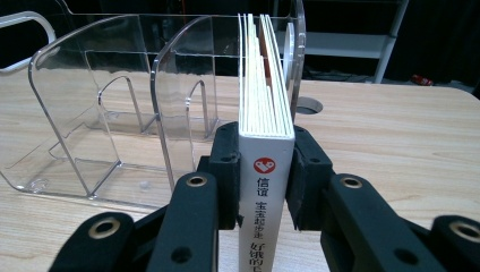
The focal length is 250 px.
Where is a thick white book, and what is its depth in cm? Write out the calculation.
Position in the image: (265, 126)
Opposite edges: (239, 143), (293, 143)
Apparent size = 293 - 239 = 54 px
Actual size ≈ 1.7 cm
Depth = focal length × actual size / apparent size = 250 × 1.7 / 54 = 7.9 cm
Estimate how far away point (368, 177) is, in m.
0.235
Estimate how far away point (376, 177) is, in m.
0.235
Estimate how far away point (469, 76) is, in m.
1.718
